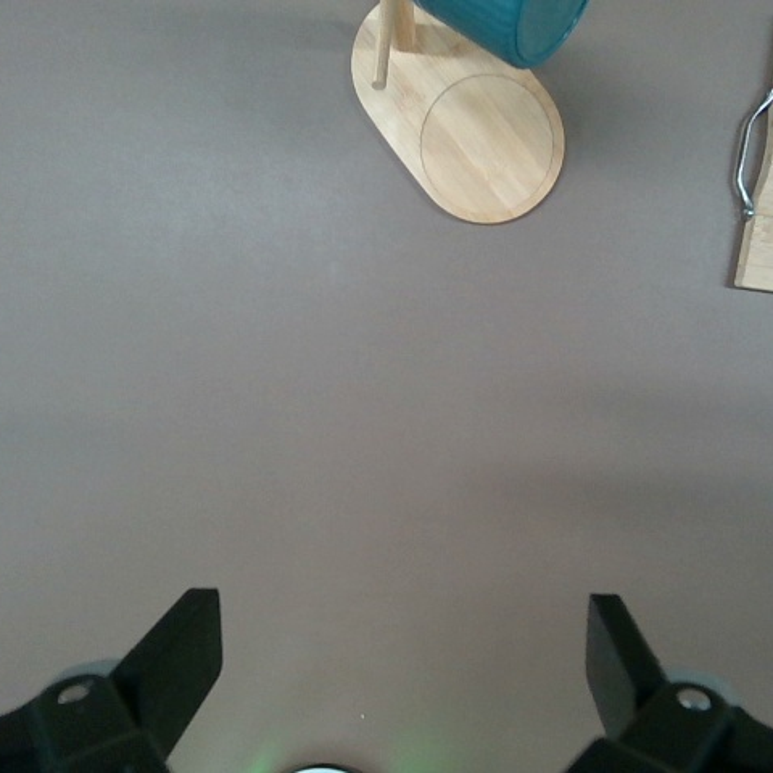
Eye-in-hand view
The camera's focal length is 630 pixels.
- Determine the vertical component, in the gripper camera image, of the teal cup at x=520, y=31's offset from the gripper's pointing line.
a: up by 0.232 m b: down by 0.232 m
- a
- The teal cup at x=520, y=31, relative to the gripper: left side or right side?
a: left b: right
- b
- how far do I still have to push forward to be even with the teal cup at x=520, y=31
a: 0.091 m b: 0.172 m
- b
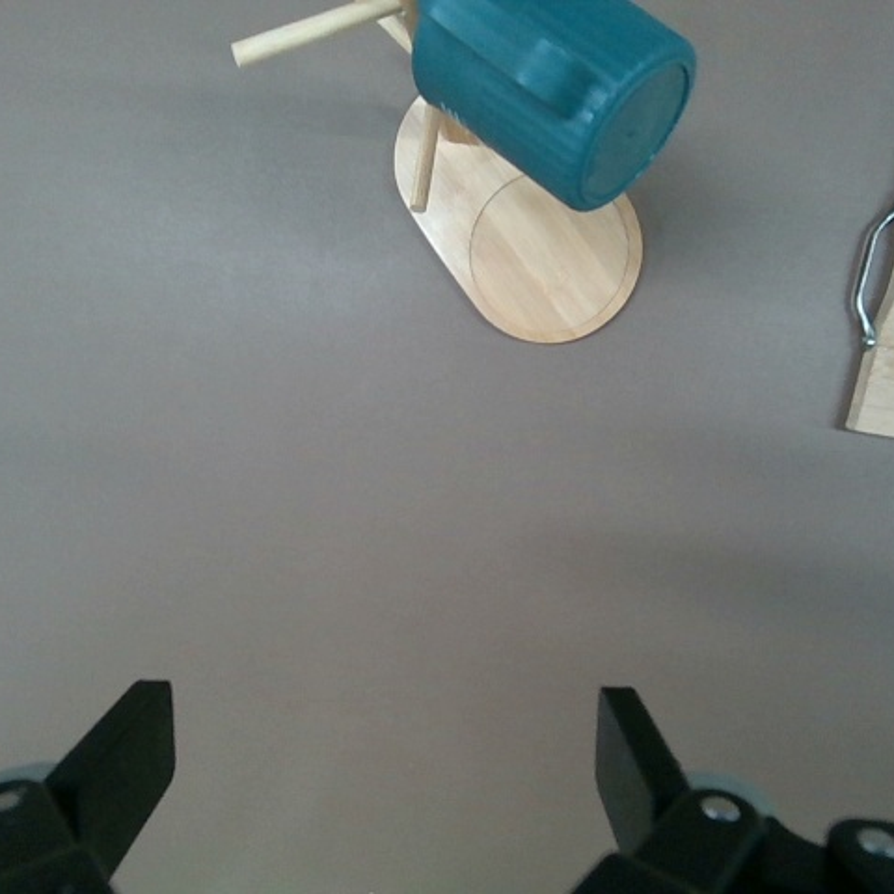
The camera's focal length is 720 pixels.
- Determine the vertical component, in the gripper camera image, of the teal cup at x=572, y=88's offset from the gripper's pointing line.
a: down by 0.191 m b: up by 0.191 m
- b
- The teal cup at x=572, y=88, relative to the gripper: left side or right side?
a: right b: left
- a
- how far do I still have to push forward to be even with the teal cup at x=572, y=88
a: 0.263 m b: 0.125 m
- b
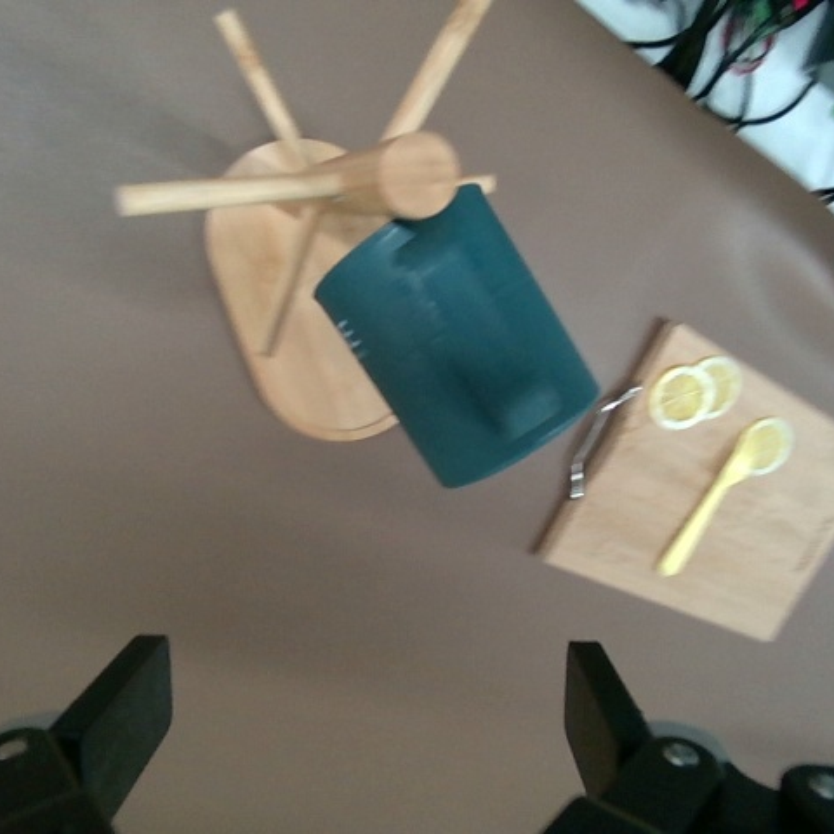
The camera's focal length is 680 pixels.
- Determine the vertical component, in the gripper camera image, of the teal cup at x=435, y=303's offset from the gripper's pointing line.
a: down by 0.097 m b: up by 0.097 m
- b
- The teal cup at x=435, y=303, relative to the gripper: left side or right side?
a: right b: left
- a
- how far do I still have to push forward to be even with the teal cup at x=435, y=303
a: 0.139 m b: 0.069 m
- b
